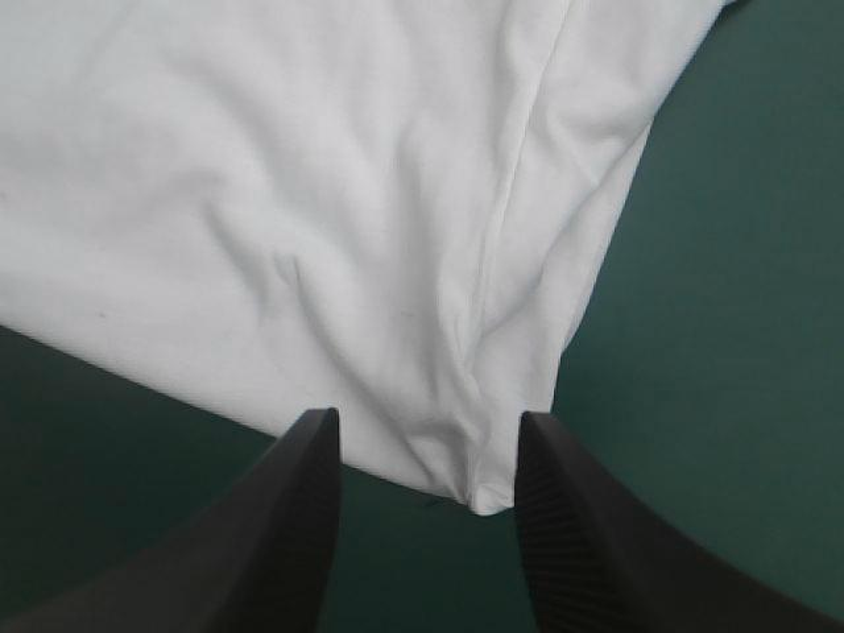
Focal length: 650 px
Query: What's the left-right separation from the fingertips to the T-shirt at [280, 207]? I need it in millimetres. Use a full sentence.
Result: The sideways correction needed to align the end effector with the T-shirt at [280, 207] is 63 mm left.
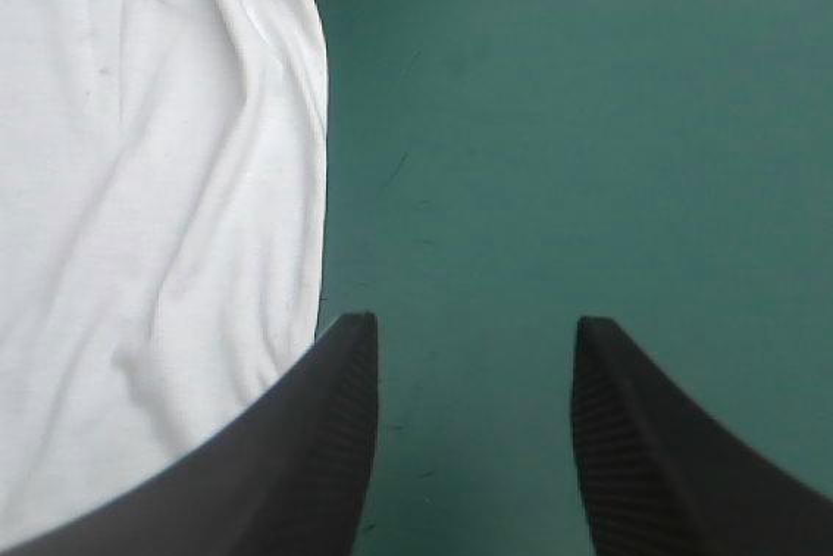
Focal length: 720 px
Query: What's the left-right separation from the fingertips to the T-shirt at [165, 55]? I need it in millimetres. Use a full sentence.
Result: The sideways correction needed to align the end effector with the T-shirt at [165, 55] is 165 mm left.
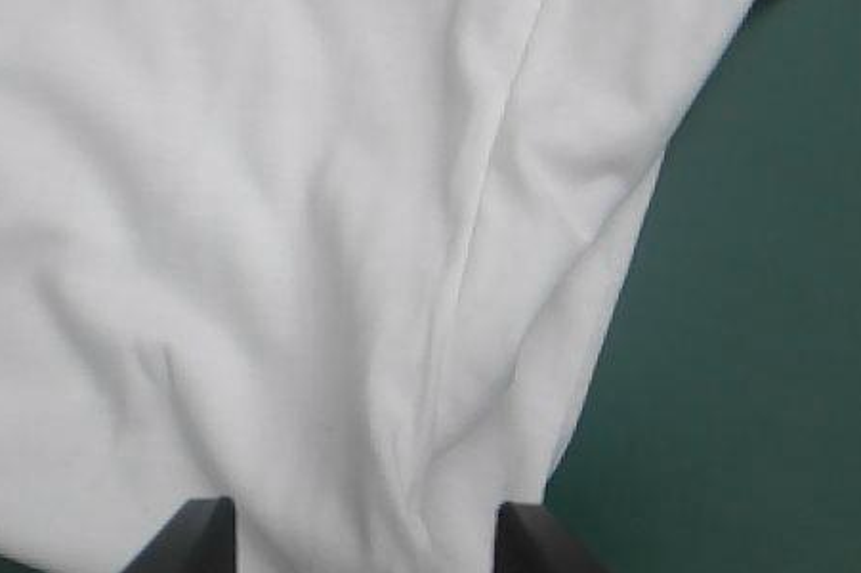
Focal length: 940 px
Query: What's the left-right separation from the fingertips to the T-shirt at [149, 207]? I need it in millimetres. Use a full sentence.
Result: The sideways correction needed to align the end effector with the T-shirt at [149, 207] is 65 mm left.
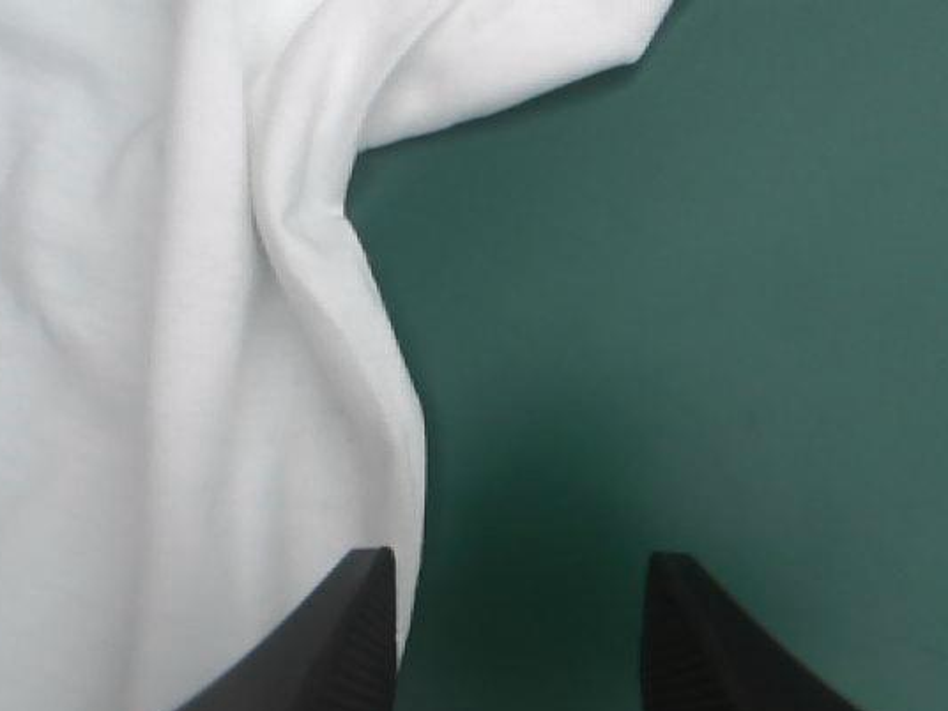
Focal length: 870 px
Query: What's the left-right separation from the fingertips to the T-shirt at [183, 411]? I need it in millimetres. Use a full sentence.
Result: The sideways correction needed to align the end effector with the T-shirt at [183, 411] is 61 mm left.
